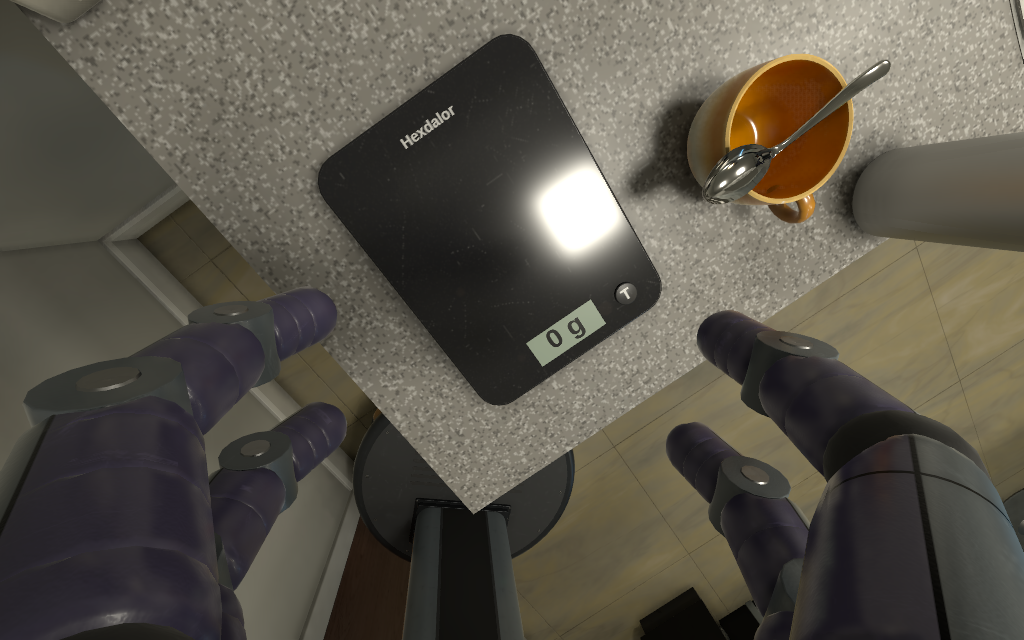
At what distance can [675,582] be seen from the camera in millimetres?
1677

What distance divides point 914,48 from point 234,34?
48.6 centimetres

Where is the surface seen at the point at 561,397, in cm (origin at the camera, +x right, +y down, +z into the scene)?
(4.3, 6.7, 36.6)

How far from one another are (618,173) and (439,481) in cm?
99.5

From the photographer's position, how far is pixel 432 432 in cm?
35.9

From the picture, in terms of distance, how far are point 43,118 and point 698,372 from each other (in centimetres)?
158.8

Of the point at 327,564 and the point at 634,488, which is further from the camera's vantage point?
the point at 634,488

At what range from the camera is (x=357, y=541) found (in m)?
1.168

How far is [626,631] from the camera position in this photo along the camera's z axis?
5.625 feet

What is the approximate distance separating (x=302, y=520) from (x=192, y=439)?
1.169m

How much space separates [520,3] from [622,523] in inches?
64.94

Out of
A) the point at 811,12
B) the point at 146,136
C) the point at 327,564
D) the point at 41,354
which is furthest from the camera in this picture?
the point at 327,564

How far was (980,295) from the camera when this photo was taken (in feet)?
4.916

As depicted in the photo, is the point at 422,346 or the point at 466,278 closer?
the point at 466,278

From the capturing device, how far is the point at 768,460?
157.3 centimetres

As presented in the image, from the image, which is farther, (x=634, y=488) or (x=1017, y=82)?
(x=634, y=488)

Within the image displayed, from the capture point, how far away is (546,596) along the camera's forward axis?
1610 millimetres

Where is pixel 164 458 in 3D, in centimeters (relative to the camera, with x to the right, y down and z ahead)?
(-4.9, 2.0, 6.0)

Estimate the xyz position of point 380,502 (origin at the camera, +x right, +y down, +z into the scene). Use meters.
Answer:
(-0.343, 0.476, 1.109)

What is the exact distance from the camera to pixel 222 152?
0.928ft

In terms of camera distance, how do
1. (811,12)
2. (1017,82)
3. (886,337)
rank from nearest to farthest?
(811,12) → (1017,82) → (886,337)

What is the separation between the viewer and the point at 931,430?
2.95 inches

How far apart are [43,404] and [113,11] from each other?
1.048 feet
